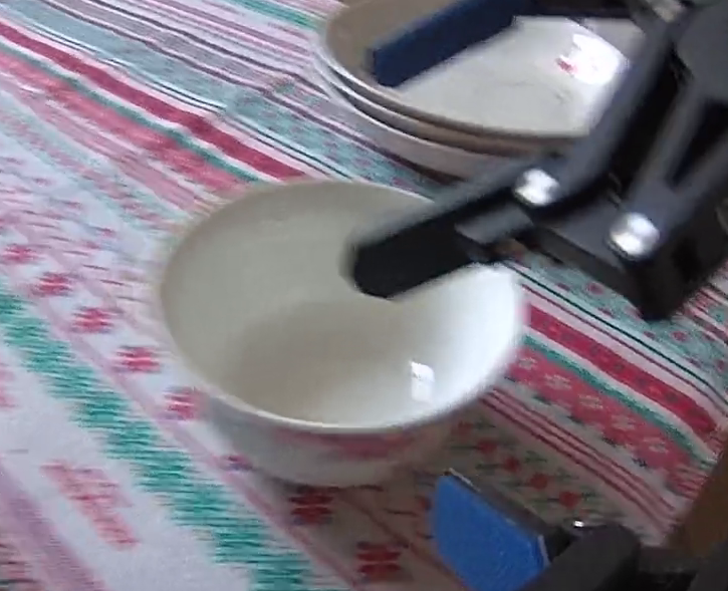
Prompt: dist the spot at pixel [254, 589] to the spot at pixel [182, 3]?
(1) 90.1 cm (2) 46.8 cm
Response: 2

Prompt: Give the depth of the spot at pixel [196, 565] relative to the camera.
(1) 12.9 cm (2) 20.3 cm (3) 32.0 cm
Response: 2

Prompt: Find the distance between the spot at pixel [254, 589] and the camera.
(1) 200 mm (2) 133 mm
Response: 1

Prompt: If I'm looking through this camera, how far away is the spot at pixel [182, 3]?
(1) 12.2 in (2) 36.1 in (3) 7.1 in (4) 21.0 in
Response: 4

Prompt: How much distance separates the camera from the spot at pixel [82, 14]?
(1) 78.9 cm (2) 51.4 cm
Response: 2

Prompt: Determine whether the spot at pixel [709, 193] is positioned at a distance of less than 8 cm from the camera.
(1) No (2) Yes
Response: 1

